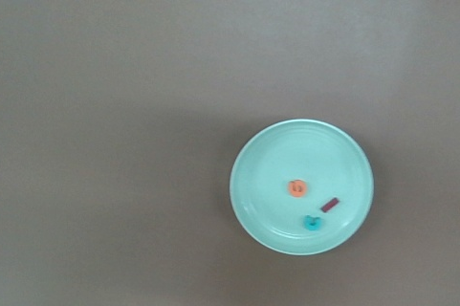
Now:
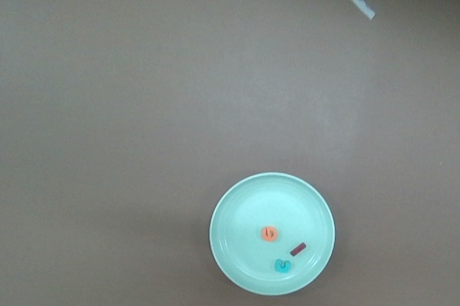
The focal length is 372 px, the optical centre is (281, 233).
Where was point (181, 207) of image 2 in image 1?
[197, 160]
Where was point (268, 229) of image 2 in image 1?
[295, 183]
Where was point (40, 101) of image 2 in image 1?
[22, 37]
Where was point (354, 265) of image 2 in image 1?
[392, 221]
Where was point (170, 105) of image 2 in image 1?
[176, 36]
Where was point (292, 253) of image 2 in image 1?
[323, 209]
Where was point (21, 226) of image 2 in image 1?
[27, 184]
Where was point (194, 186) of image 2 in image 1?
[210, 136]
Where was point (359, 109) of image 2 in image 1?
[409, 33]
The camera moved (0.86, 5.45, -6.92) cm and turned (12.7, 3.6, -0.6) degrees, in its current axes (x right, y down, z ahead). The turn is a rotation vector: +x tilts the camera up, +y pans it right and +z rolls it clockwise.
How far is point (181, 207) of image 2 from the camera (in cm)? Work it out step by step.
In image 1: (197, 160)
Lens distortion: small
With the camera's turn undone = (197, 160) rotated by (-12.7, -3.6, 0.6) degrees = (174, 242)
Disparity in y = 242 - 207 = 35 px
Pixels from centre = 242 - 233 = 9 px
Depth = (focal length * move down - pixels from centre * move ahead) / disparity = (372 * 5.45 - 9 * (-6.92)) / 35 = (2027.4 - (-62.28)) / 35 = 2089.68 / 35 = 59.7 cm
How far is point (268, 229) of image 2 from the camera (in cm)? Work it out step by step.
In image 1: (295, 183)
Lens distortion: small
With the camera's turn undone = (295, 183) rotated by (-12.7, -3.6, 0.6) degrees = (272, 266)
Disparity in y = 266 - 229 = 37 px
Pixels from centre = 266 - 233 = 33 px
Depth = (focal length * move down - pixels from centre * move ahead) / disparity = (372 * 5.45 - 33 * (-6.92)) / 37 = (2027.4 - (-228.36)) / 37 = 2255.76 / 37 = 61.0 cm
